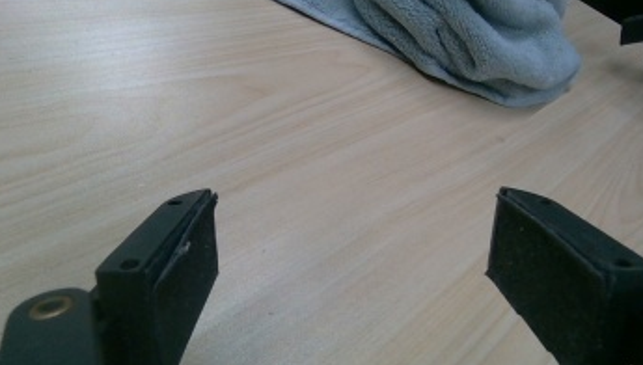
<question>What's the camera's distance to the spot at pixel column 588, row 252? A rough figure will do.</question>
<answer>71 millimetres</answer>
<question>Using depth, how far is the spot at pixel column 207, row 265 from the spot at pixel column 597, row 92? A rough figure will do.</question>
<answer>404 millimetres</answer>
<question>Which lies at a shorter distance from the camera: the spot at pixel column 597, row 92 or the spot at pixel column 146, row 194?</question>
<answer>the spot at pixel column 146, row 194</answer>
<question>camera to the spot at pixel column 530, row 202 distance pls
A rough figure will do.</question>
<answer>91 millimetres</answer>
